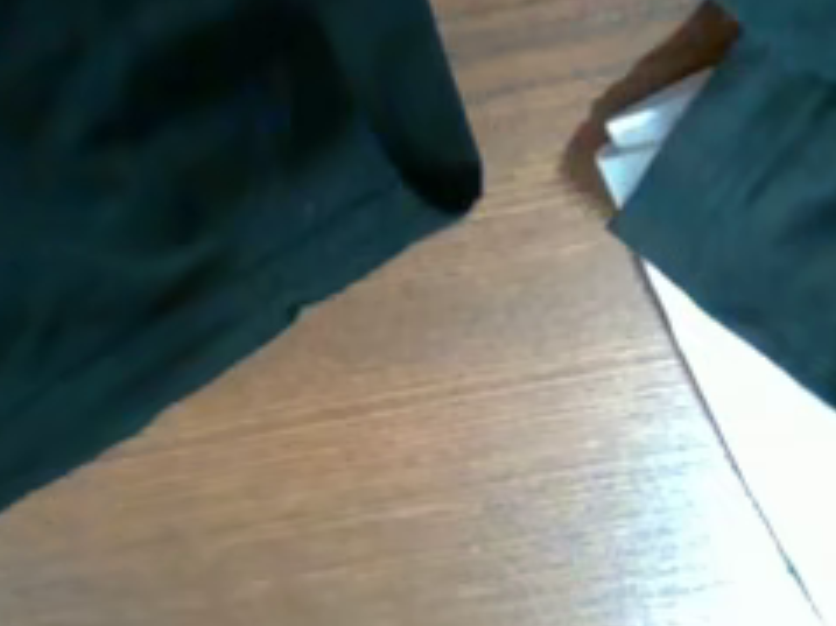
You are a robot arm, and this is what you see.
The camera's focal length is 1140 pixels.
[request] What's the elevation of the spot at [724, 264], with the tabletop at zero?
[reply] ~1.7cm.
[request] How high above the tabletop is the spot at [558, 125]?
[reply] ~0.0cm.
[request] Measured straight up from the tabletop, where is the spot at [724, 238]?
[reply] ~1.6cm.
